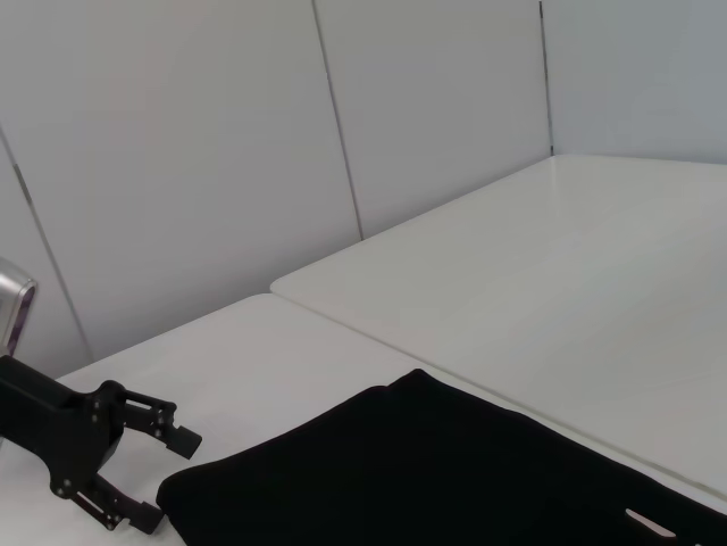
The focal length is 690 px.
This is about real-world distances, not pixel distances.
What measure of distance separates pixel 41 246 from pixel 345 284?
0.352 metres

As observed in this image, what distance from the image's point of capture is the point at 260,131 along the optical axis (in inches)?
34.80

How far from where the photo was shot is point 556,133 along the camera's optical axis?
3.777 ft

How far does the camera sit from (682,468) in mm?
453

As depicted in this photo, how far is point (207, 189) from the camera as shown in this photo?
86.9 cm

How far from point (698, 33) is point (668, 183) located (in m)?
0.196

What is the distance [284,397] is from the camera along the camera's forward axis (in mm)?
633

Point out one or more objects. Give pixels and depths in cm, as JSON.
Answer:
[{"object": "black shirt", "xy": [431, 477], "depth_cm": 48.5}]

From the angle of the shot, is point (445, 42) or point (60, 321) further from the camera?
point (445, 42)

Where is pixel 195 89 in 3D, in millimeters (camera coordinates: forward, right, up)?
(827, -208, 222)

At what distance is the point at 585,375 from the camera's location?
0.569m

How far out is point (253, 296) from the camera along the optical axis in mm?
876

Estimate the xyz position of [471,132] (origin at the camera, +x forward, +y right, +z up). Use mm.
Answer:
(1066, 157, 220)

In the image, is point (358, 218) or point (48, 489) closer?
point (48, 489)

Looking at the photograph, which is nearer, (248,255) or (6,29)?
(6,29)

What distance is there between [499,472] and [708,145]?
2.283 ft

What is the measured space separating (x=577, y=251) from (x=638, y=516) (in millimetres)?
425

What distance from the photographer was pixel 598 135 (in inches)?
43.01
